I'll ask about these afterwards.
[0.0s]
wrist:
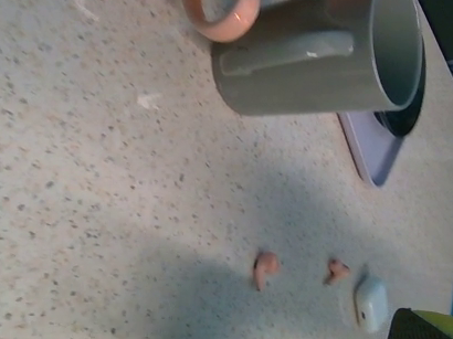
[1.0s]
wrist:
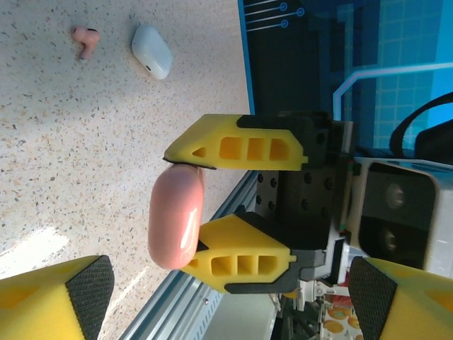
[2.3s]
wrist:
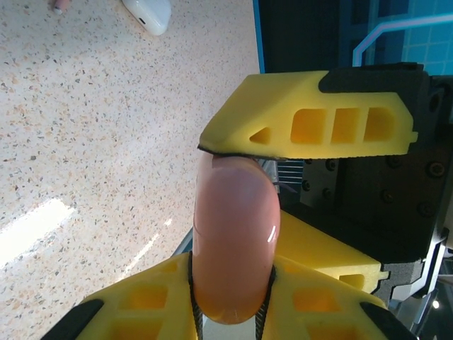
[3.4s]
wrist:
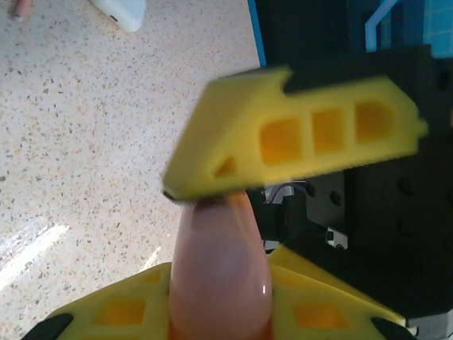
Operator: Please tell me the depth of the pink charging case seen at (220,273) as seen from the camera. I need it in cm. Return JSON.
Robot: {"value_cm": 5.7}
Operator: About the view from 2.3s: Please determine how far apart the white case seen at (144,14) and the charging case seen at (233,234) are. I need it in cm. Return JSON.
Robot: {"value_cm": 27.2}
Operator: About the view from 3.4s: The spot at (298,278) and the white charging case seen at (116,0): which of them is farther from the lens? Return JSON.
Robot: {"value": "white charging case seen at (116,0)"}
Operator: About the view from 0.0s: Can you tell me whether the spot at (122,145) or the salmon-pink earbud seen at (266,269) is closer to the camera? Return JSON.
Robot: {"value": "spot at (122,145)"}
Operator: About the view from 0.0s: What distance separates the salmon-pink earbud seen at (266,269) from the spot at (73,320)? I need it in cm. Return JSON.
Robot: {"value_cm": 17.1}
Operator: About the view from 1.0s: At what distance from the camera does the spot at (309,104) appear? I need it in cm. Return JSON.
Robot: {"value_cm": 71.3}
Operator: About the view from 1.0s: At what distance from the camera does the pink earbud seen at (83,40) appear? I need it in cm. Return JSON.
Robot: {"value_cm": 24.1}
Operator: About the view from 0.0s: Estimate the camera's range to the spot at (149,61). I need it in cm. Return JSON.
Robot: {"value_cm": 26.4}
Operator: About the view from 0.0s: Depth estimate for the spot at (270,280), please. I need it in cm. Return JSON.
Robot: {"value_cm": 36.9}
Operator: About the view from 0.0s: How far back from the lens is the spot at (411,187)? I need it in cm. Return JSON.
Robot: {"value_cm": 62.7}
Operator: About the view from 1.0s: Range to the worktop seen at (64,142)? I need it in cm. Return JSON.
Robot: {"value_cm": 23.4}
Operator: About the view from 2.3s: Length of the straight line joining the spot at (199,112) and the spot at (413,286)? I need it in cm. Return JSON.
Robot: {"value_cm": 33.7}
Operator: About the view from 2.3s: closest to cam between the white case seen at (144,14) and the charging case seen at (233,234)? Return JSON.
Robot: {"value": "charging case"}
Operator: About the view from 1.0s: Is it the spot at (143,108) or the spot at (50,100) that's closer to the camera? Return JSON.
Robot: {"value": "spot at (50,100)"}
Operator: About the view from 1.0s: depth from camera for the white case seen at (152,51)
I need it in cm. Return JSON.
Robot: {"value_cm": 31.1}
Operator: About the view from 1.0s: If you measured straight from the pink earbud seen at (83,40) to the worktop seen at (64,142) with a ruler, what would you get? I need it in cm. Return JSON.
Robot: {"value_cm": 9.2}
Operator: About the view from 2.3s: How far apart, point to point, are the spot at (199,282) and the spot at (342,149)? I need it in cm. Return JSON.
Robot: {"value_cm": 5.7}
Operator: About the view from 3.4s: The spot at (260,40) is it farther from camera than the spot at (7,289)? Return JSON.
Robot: {"value": true}
